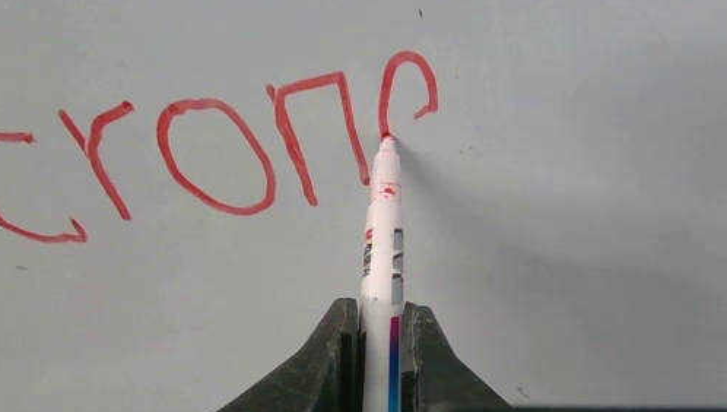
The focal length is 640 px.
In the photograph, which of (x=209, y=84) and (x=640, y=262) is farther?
(x=640, y=262)

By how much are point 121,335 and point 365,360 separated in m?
0.14

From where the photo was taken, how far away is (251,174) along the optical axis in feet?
0.65

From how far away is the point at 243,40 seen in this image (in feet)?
0.57

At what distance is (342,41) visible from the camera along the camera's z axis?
0.17 metres

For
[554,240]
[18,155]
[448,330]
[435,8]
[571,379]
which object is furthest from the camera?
[571,379]

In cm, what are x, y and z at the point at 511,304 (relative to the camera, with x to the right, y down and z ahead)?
(5.6, 3.7, 23.4)

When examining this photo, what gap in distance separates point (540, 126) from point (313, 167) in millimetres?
70

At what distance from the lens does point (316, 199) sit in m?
0.20

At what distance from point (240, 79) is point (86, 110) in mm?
44

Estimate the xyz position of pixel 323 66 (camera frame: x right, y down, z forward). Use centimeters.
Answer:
(-1.1, -3.8, 17.8)

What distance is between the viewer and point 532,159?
0.20 meters

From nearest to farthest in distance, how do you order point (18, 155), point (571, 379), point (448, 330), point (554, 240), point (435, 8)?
point (435, 8)
point (18, 155)
point (554, 240)
point (448, 330)
point (571, 379)

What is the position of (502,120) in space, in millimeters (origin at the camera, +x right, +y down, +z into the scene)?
(42, -25, 189)

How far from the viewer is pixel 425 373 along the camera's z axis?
9.9 centimetres

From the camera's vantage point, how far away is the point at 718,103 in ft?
0.61

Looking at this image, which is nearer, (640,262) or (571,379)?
(640,262)

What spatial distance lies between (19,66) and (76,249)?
0.205 feet

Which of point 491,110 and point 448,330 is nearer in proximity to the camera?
point 491,110

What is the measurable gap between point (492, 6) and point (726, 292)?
15.4cm

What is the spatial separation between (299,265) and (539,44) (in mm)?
106

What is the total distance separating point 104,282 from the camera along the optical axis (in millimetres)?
221

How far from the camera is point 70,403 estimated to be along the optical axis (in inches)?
10.06
